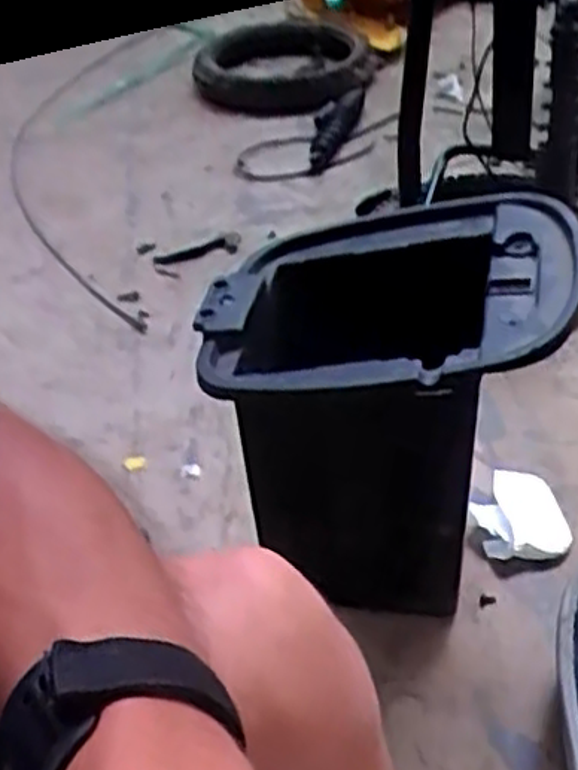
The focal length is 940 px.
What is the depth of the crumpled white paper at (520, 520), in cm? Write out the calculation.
Endpoints: (470, 523), (568, 523)
Real span ≈ 10.0 cm
Span in the image = 568 - 470 = 98 px
Depth = focal length * real span / span in the image = 940 * 10.0 / 98 = 95.9 cm
